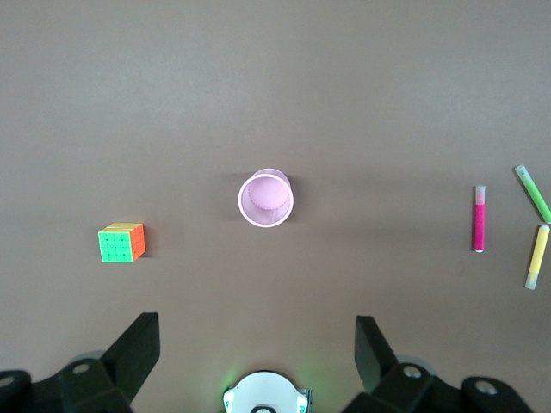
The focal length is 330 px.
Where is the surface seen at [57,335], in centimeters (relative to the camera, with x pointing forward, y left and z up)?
(73.7, 49.2, -28.0)

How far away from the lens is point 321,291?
691mm

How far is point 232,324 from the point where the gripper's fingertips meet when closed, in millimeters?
588

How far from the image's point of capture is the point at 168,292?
0.70 metres

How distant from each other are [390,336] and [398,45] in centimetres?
57.5

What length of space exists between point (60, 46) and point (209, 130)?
30.2cm

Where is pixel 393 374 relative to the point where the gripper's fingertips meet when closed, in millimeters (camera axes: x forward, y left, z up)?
(-59, -47, 10)

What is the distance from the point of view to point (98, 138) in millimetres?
631

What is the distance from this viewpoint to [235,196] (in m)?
0.65

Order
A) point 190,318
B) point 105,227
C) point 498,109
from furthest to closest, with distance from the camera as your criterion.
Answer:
point 190,318 > point 105,227 > point 498,109

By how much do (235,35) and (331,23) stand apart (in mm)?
168

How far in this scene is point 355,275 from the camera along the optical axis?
2.230 ft

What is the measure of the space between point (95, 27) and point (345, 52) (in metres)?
0.44

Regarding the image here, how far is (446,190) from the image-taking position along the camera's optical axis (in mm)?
633

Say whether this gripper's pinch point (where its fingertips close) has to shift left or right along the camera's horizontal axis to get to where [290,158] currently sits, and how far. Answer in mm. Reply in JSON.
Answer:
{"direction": "right", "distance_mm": 34}

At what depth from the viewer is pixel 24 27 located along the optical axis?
589 millimetres

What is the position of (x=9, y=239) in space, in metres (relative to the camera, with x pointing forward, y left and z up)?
(0.685, 0.555, -0.061)

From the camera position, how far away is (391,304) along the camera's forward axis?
69.2 centimetres

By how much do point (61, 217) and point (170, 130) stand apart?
293mm

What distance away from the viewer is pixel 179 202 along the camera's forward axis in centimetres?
65.6

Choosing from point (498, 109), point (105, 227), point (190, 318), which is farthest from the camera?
point (190, 318)

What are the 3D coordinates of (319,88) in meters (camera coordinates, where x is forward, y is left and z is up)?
(0.597, -0.075, 0.219)

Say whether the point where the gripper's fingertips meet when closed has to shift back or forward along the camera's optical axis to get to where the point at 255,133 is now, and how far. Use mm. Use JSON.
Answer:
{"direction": "forward", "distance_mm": 455}

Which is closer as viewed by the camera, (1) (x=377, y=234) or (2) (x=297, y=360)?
(1) (x=377, y=234)

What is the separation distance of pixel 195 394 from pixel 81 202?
494mm

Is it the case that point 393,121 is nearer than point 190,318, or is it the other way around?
point 393,121
